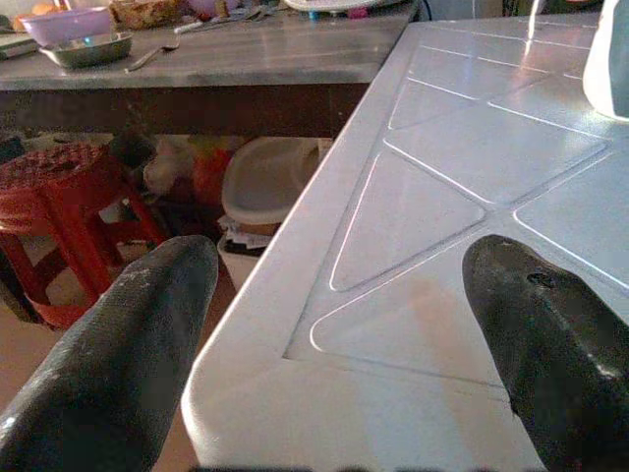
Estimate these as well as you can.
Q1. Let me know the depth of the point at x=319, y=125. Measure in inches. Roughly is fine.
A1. 19 inches

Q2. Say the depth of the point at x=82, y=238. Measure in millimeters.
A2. 857 millimeters

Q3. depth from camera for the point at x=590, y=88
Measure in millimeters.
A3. 252 millimeters

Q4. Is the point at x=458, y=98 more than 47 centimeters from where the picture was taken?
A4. no

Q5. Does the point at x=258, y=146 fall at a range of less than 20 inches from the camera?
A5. no

